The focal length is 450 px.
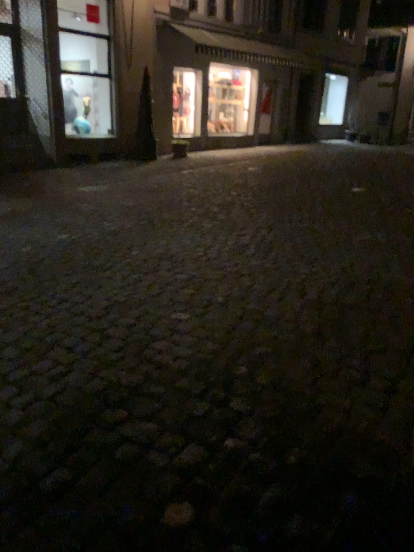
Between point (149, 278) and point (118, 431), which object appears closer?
point (118, 431)

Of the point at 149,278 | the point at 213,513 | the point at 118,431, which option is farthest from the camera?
the point at 149,278

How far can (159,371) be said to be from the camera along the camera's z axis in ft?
8.19

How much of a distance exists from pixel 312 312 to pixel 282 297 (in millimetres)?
331

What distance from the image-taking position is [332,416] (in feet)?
6.74

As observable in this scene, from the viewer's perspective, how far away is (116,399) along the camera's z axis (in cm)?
226

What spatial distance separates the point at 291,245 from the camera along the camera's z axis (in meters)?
4.67

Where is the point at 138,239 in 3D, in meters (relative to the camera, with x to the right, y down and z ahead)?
(-0.75, -0.34, 4.98)

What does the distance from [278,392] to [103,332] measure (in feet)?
4.17

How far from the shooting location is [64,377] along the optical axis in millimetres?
2465

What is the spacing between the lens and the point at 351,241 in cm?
474

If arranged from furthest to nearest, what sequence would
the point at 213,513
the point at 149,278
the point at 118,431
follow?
the point at 149,278 → the point at 118,431 → the point at 213,513

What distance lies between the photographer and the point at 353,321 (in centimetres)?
297

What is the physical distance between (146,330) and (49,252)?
7.06 ft

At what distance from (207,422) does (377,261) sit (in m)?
2.69

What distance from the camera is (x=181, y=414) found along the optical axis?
2.12 metres

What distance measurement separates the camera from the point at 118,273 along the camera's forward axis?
399cm

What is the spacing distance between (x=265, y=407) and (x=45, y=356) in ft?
4.50

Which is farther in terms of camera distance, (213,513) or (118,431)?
(118,431)

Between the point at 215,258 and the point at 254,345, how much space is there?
166 cm

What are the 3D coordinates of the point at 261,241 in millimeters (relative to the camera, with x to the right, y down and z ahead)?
(585, -304, 4824)

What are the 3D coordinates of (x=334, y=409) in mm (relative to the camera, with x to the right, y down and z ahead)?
(593, 647, 2088)
